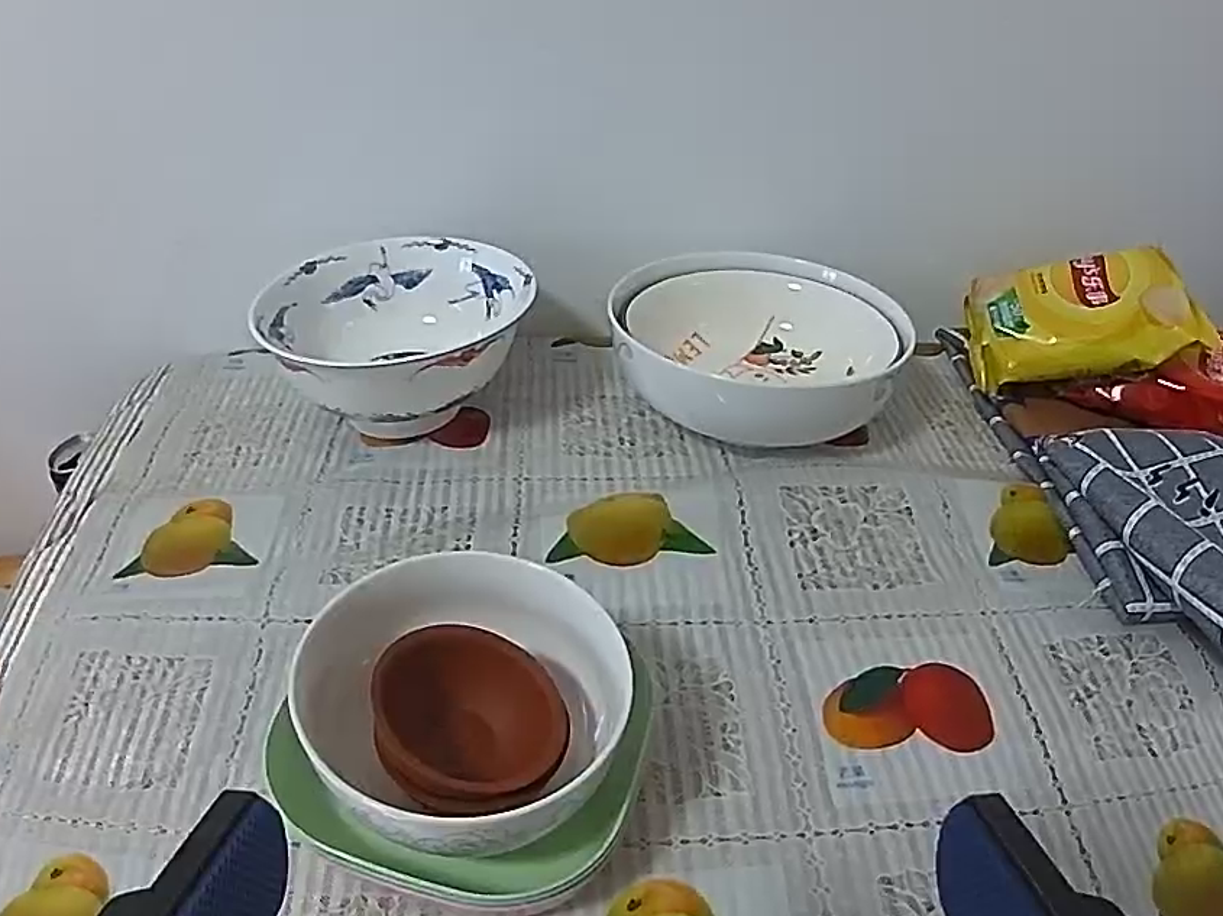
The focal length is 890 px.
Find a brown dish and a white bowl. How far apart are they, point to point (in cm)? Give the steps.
Brown dish: at (469, 719), depth ≈ 32.1 cm
White bowl: at (510, 595), depth ≈ 34.8 cm
Offset in the image plane ≈ 4.6 cm
Depth offset = 34.8 − 32.1 = 2.7 cm
Straight-line distance = √(offset in the image plane² + depth offset²) = √(4.6² + 2.7²) = 5.3 cm
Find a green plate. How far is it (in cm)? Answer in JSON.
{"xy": [518, 877], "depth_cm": 28.6}
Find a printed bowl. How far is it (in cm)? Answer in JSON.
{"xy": [751, 394], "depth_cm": 47.4}
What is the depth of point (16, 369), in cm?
61.4
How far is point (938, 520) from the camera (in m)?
0.491
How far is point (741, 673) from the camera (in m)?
0.406
